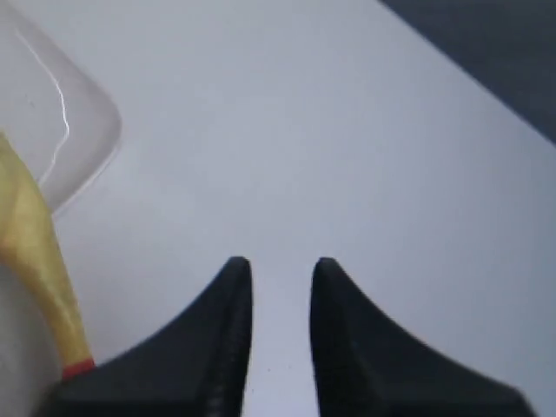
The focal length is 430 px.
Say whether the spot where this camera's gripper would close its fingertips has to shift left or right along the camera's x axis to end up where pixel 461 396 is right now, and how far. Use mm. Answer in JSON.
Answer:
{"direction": "right", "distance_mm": 22}

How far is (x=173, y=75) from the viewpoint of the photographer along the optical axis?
13.09 inches

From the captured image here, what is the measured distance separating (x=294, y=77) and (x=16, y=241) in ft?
0.82

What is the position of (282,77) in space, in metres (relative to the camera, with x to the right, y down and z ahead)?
(0.005, -0.099, 0.374)

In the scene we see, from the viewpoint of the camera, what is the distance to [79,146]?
0.916ft

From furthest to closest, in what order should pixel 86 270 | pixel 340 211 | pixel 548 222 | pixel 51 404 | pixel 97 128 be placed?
pixel 548 222, pixel 340 211, pixel 97 128, pixel 86 270, pixel 51 404

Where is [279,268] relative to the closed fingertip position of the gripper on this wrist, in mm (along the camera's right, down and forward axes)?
(0, 21, 180)

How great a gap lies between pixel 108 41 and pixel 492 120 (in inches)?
14.87

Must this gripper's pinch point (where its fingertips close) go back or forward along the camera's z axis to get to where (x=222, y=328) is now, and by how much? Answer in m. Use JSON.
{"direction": "back", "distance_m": 0.040}

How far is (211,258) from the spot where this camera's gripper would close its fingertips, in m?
0.17

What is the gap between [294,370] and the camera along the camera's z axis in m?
0.28

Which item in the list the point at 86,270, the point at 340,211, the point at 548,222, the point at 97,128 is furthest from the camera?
the point at 548,222

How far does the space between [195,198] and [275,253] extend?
0.226 feet

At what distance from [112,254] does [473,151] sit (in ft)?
1.12

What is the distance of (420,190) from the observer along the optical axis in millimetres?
378

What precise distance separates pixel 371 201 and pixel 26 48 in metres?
0.28

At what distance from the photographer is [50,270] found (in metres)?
0.23

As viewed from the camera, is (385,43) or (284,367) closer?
(284,367)

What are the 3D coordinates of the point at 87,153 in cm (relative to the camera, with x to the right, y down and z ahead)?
(-12.3, -2.5, 27.9)

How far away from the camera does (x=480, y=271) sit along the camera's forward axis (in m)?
0.36

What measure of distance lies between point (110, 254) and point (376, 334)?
8.74 inches

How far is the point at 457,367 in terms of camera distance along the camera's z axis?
0.216 feet

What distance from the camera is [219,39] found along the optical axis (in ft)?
1.19

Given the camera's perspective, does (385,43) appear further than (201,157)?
Yes

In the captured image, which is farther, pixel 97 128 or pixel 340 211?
pixel 340 211

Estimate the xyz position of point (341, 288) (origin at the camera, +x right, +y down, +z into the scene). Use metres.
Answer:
(0.015, 0.022, 0.097)

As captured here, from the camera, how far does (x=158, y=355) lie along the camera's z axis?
0.07m
